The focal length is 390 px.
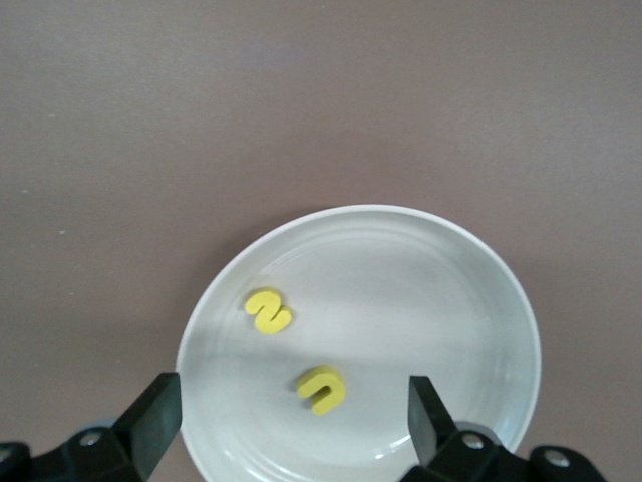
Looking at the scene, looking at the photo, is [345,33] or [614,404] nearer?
[345,33]

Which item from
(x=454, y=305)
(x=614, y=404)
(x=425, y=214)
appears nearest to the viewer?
(x=425, y=214)

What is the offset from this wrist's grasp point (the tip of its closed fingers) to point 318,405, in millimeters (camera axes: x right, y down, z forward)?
(8, 33, 57)

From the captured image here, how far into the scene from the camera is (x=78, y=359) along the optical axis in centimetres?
21.6

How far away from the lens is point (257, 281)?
0.675ft

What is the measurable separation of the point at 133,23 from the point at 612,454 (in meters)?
0.388

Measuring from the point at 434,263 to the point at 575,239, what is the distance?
3.63 inches

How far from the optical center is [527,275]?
0.760 feet

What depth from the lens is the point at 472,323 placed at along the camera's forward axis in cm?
22.2

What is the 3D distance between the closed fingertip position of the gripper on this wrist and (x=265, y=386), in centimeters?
6.7

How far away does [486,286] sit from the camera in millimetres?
212

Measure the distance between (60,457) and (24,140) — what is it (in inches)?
6.46

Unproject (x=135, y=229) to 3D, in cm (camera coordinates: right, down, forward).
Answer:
(-10.0, -0.7, 20.6)

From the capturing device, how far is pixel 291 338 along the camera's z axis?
0.219 m

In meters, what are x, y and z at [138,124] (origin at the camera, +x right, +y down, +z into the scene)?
(-0.094, -0.061, 0.197)

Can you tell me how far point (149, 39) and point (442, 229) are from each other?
0.174 m

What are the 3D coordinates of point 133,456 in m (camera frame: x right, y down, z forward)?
(-0.056, 0.063, 0.113)

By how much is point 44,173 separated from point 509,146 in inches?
9.79

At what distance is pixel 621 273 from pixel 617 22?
14.4 centimetres

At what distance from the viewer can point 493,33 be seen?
0.675 ft

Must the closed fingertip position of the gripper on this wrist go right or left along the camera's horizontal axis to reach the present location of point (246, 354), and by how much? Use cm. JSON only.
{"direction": "left", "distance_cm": 3.2}

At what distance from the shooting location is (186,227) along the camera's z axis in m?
0.208

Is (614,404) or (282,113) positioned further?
(614,404)

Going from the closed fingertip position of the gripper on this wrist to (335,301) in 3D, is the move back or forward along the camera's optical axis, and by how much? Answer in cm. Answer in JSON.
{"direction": "forward", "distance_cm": 5.4}

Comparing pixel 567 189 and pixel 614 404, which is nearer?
pixel 567 189

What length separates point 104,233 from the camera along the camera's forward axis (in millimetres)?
205

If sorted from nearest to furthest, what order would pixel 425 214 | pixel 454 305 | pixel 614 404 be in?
pixel 425 214 < pixel 454 305 < pixel 614 404
